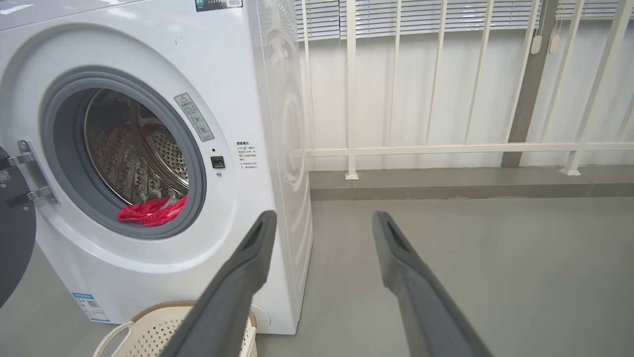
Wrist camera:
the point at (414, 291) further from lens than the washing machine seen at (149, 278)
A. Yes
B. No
B. No
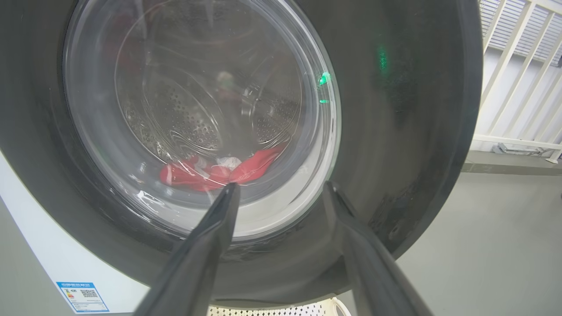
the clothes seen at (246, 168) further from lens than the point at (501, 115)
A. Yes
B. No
B. No
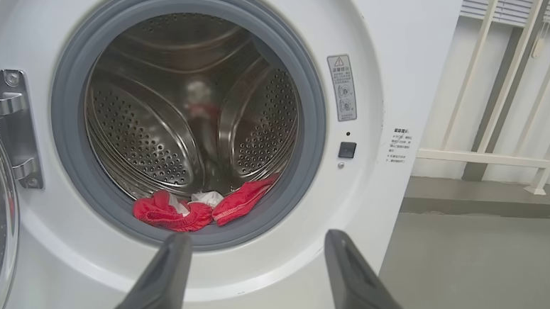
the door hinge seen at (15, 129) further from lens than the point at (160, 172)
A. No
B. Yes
A. No
